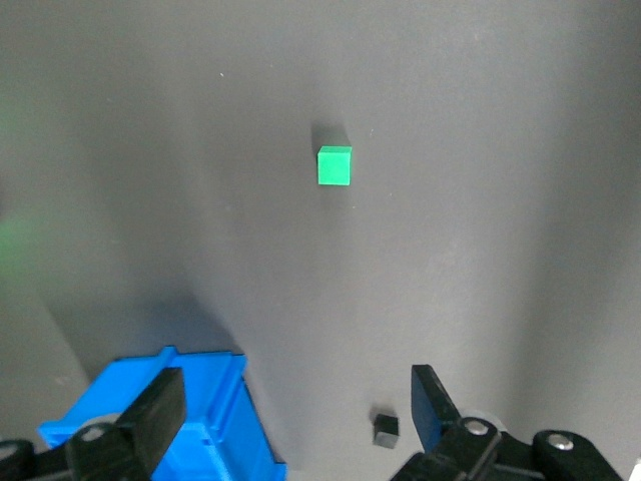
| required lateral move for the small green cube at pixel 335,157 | right |
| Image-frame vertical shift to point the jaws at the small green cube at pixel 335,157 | up |
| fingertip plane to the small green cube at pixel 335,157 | 0.284 metres |
